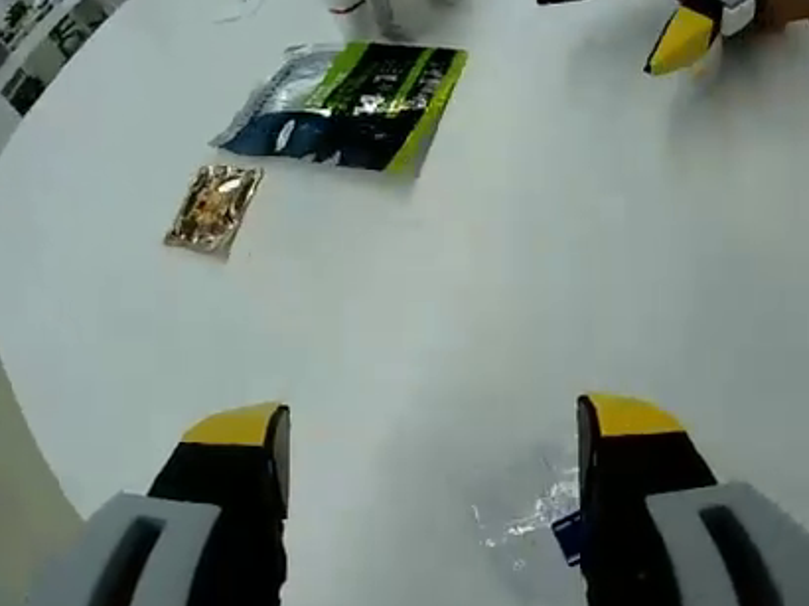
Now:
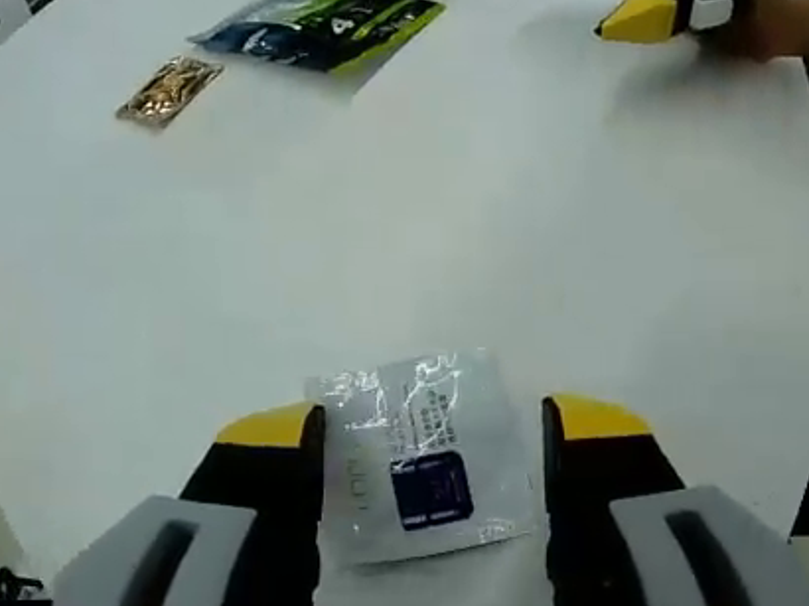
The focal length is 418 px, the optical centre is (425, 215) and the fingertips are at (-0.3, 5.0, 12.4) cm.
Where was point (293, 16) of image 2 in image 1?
[316, 99]
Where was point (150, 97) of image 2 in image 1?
[197, 219]
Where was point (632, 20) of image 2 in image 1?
[677, 51]
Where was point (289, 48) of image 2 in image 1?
[327, 142]
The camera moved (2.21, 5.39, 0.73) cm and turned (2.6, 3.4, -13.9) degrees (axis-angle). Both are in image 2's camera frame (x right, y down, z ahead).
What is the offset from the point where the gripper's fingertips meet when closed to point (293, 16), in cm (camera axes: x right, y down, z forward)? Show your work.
Match in image 1: (316, 99)
Lens distortion: too large to triangulate
Depth by eye ≈ 25.2 cm
Right of the camera ≈ -9.0 cm
Down from the camera ≈ -13.6 cm
Offset = (right, down, depth) - fingertips = (-9.0, -13.6, 25.2) - (-0.3, 5.0, 12.4) = (-8.7, -18.6, 12.8) cm
Between the fingers? no
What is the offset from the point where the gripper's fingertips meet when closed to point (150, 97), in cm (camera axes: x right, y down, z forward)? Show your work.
Match in image 1: (197, 219)
Lens distortion: too large to triangulate
Depth by eye ≈ 22.1 cm
Right of the camera ≈ -17.8 cm
Down from the camera ≈ -7.7 cm
Offset = (right, down, depth) - fingertips = (-17.8, -7.7, 22.1) - (-0.3, 5.0, 12.4) = (-17.5, -12.7, 9.7) cm
Between the fingers? no
